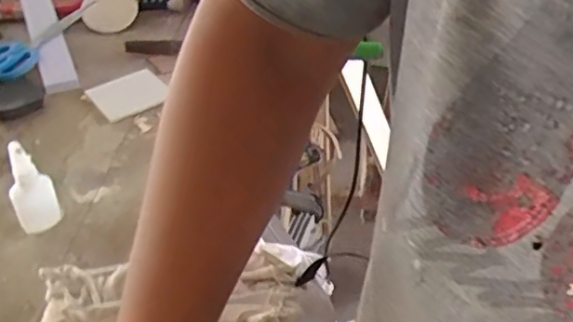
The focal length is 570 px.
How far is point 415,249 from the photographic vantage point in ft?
0.841

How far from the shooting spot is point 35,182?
531 mm

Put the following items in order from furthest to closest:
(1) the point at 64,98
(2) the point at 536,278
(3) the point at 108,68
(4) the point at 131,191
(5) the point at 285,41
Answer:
(3) the point at 108,68
(1) the point at 64,98
(4) the point at 131,191
(5) the point at 285,41
(2) the point at 536,278

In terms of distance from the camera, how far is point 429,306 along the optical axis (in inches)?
10.35

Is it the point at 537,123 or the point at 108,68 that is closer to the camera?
the point at 537,123

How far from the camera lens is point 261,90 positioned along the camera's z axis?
0.305 metres

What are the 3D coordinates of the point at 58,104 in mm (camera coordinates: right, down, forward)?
(-292, -72, 715)

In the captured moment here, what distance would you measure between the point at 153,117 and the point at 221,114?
1.419 ft

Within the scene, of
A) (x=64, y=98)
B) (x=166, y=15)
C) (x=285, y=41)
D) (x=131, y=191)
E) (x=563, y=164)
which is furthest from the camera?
(x=166, y=15)

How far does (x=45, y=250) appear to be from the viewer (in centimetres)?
53.6

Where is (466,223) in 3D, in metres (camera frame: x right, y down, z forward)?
(0.072, 0.025, 0.235)

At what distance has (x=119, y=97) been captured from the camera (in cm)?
75.0

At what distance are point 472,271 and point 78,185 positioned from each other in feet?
1.562

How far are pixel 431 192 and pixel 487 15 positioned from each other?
7.4 cm

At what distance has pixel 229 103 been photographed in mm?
302

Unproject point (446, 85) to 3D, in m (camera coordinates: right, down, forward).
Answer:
(0.058, -0.028, 0.215)

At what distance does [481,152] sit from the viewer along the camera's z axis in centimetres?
22.0

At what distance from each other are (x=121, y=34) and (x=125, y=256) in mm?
471

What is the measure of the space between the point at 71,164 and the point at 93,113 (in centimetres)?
10.6

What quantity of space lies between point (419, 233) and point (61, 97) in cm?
60.3

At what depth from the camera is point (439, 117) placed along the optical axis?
22.2 cm

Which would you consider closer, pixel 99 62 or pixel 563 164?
pixel 563 164

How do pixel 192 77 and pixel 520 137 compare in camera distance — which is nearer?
pixel 520 137
